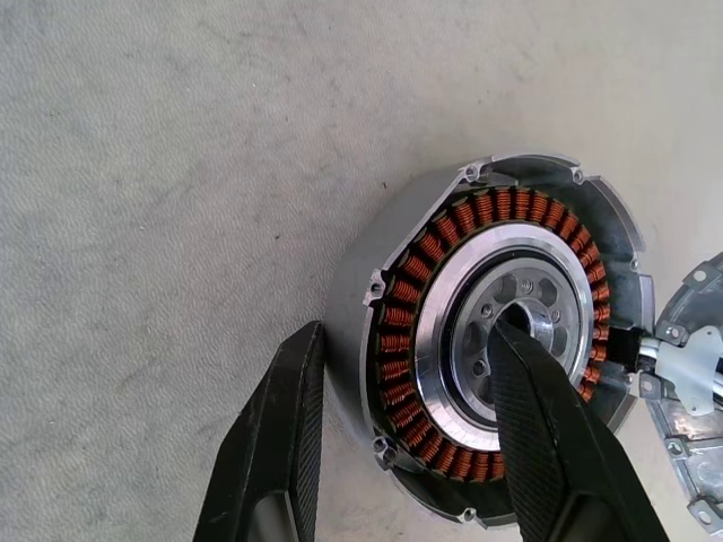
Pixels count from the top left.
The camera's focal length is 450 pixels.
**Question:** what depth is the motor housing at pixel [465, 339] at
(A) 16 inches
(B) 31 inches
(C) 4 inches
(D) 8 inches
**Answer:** (C)

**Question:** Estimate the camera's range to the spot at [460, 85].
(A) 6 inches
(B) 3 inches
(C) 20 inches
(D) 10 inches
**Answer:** (A)

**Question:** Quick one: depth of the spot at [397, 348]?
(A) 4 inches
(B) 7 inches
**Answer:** (A)

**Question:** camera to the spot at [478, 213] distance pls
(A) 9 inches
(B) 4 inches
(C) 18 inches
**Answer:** (B)

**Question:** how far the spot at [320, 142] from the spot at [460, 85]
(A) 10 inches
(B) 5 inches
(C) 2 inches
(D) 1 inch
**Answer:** (C)

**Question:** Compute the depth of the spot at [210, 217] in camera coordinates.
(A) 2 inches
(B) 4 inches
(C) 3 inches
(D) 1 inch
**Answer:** (B)

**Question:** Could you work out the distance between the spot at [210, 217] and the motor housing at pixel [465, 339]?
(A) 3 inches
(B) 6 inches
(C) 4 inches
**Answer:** (A)

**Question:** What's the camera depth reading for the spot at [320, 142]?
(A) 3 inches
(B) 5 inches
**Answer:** (B)

